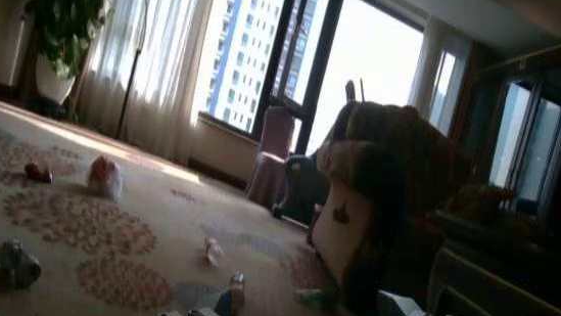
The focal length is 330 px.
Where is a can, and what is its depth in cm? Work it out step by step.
Position in the image: (18, 264)
Edge pixels: (0, 245), (33, 282)
Span in pixels = √((33 - 0)² + (282 - 245)²) = 50 px
Physical span ≈ 12.2 cm
Depth = focal length × physical span / span in pixels = 330 × 12.2 / 50 = 80.5 cm
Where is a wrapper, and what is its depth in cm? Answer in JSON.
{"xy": [104, 175], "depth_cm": 173.3}
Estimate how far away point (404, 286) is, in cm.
168.9
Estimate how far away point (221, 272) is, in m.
1.471
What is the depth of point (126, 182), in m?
2.178
